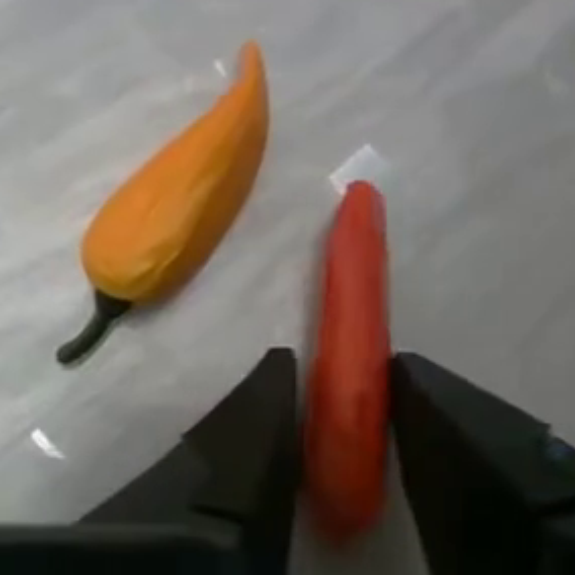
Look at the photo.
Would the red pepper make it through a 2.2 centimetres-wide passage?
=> yes
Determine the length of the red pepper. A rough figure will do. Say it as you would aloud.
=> five centimetres
